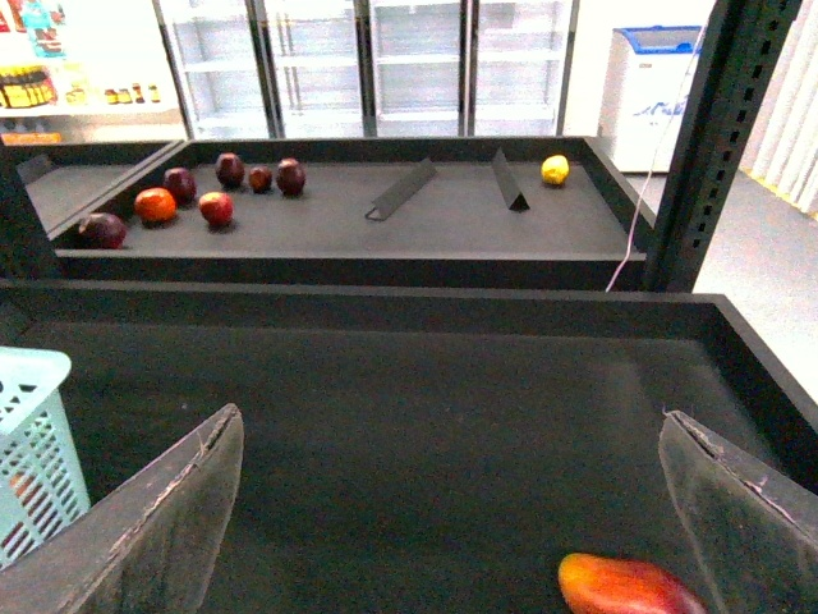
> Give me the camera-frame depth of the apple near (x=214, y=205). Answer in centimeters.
112.6
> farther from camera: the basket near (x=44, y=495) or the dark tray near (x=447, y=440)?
dark tray
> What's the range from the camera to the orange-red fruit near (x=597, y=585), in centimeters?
43.6
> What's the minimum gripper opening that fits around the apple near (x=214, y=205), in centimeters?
7.1
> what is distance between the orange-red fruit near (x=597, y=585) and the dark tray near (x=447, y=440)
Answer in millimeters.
234
